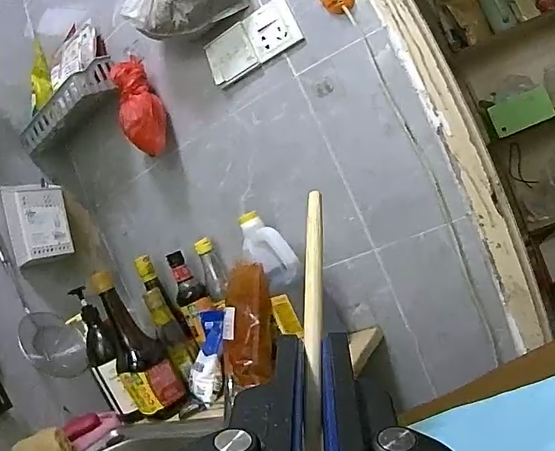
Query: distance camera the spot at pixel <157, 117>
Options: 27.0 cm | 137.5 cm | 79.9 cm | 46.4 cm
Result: 79.9 cm
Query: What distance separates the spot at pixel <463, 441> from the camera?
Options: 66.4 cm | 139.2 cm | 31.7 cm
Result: 31.7 cm
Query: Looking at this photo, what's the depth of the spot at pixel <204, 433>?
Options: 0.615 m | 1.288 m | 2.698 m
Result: 0.615 m
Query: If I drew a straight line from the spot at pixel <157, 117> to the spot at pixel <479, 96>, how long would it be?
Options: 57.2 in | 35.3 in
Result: 57.2 in
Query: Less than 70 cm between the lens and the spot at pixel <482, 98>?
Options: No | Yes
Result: No
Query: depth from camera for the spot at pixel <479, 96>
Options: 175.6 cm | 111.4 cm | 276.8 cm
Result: 175.6 cm
